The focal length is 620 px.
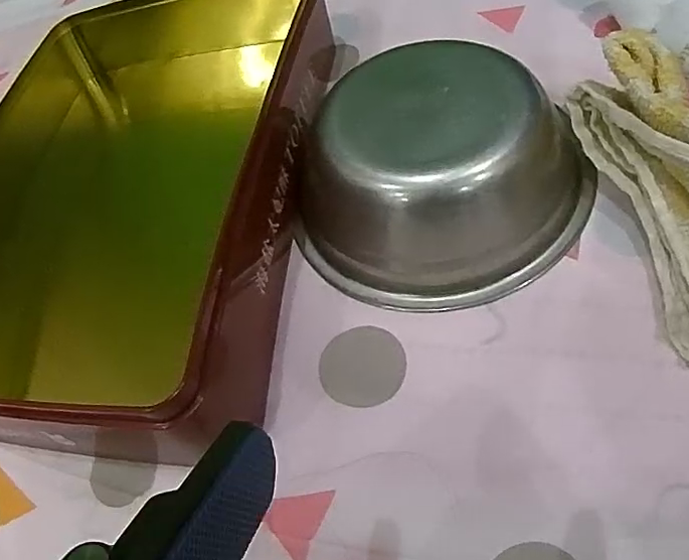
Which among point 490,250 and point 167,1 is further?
point 167,1

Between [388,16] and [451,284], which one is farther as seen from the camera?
[388,16]

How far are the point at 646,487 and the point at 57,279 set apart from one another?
0.27m

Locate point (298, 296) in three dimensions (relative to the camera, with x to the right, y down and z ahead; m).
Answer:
(-0.018, 0.007, 0.245)

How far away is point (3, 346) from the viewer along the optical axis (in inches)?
10.59

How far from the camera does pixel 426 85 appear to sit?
231 millimetres

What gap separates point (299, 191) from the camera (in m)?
0.26

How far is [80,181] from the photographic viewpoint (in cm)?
31.5

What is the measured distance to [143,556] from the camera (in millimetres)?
78

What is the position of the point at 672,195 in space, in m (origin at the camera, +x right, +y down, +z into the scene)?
(0.116, -0.030, 0.197)

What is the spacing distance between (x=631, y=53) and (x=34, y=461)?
0.948 ft

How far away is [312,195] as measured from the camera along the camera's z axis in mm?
241

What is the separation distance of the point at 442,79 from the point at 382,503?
15.7cm

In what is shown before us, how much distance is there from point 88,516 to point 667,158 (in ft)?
0.83

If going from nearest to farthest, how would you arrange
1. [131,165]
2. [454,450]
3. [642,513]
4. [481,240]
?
[642,513] → [454,450] → [481,240] → [131,165]

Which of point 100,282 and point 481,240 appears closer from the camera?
point 481,240

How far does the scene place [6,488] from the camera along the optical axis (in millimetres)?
230

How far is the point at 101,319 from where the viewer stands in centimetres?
26.2

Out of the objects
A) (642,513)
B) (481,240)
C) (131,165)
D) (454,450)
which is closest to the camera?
(642,513)

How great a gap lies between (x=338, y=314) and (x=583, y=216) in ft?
0.34

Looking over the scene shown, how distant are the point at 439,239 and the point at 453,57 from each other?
0.08 meters

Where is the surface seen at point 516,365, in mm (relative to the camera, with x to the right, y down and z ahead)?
(58, 30, 206)

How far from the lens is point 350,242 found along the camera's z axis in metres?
0.23
